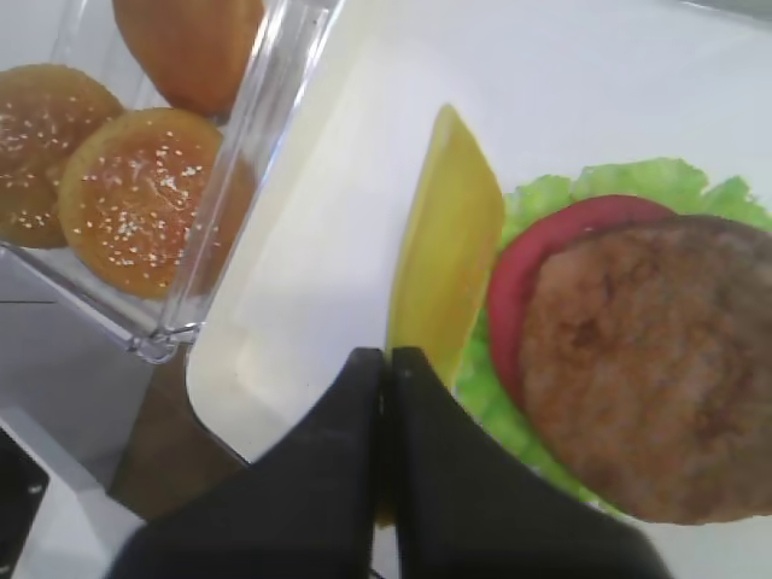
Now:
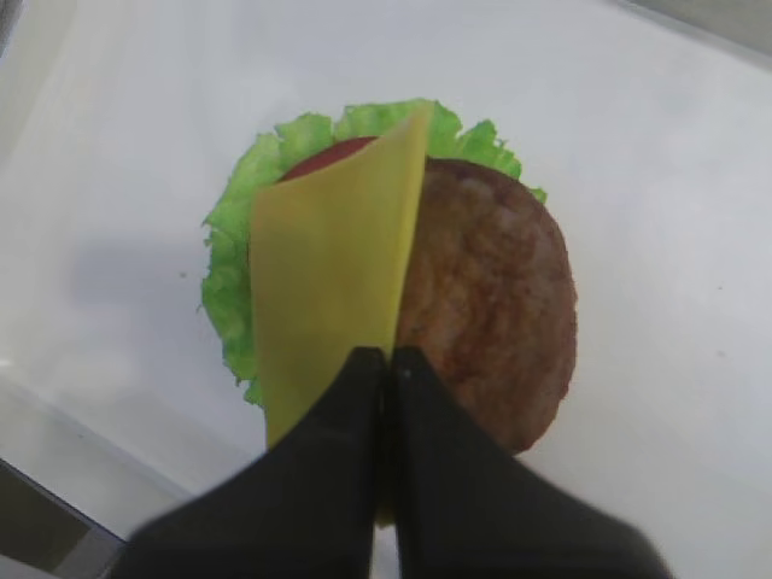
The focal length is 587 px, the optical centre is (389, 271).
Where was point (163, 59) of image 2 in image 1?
[407, 131]
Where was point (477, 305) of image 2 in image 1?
[732, 360]
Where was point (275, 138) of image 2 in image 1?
[516, 197]
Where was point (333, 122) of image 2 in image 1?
[571, 182]
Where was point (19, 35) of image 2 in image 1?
[296, 117]
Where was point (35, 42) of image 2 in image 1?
[306, 122]
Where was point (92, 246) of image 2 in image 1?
[340, 290]
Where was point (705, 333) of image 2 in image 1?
out of view
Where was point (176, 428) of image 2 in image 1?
hidden
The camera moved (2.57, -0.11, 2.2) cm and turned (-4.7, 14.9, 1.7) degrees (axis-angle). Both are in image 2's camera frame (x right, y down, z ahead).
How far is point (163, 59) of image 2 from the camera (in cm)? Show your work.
Same point in image 1: (407, 131)
Lens distortion: small
With the camera's turn undone = (407, 131) rotated by (4.7, -14.9, -1.7) degrees = (245, 76)
Shift in x = 245 - 163 = 82 px
Pixels from centre = 245 - 389 = -144 px
Depth = (focal length * move right - pixels from centre * move ahead) / shift = (587 * 2.57 - (-144) * 2.2) / 82 = (1508.59 - (-316.8)) / 82 = 1825.39 / 82 = 22.3 cm
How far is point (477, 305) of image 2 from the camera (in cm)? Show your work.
Same point in image 1: (732, 360)
Lens distortion: small
With the camera's turn undone = (732, 360) rotated by (4.7, -14.9, -1.7) degrees = (550, 297)
Shift in x = 550 - 477 = 73 px
Pixels from centre = 550 - 389 = 161 px
Depth = (focal length * move right - pixels from centre * move ahead) / shift = (587 * 2.57 - 161 * 2.2) / 73 = (1508.59 - 354.2) / 73 = 1154.39 / 73 = 15.8 cm
